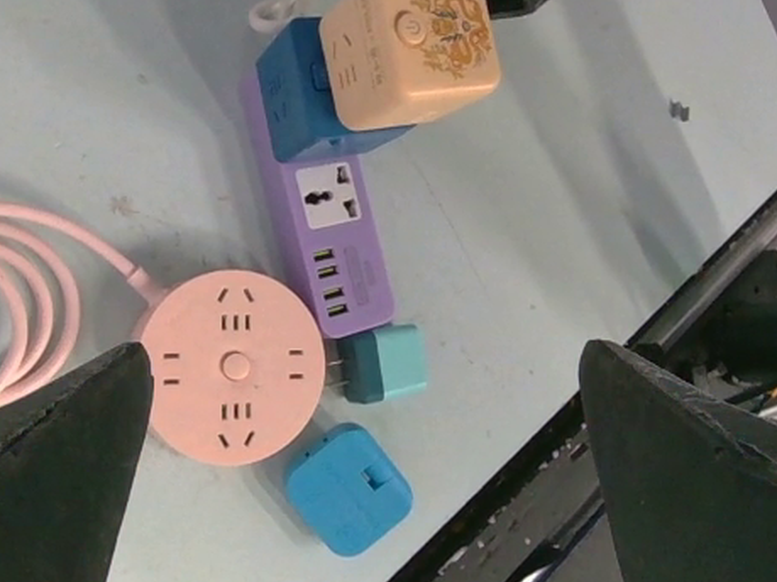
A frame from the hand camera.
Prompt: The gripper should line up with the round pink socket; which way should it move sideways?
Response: Left

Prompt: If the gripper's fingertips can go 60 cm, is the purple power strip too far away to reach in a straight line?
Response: No

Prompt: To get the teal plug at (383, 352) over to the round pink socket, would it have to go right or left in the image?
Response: Left

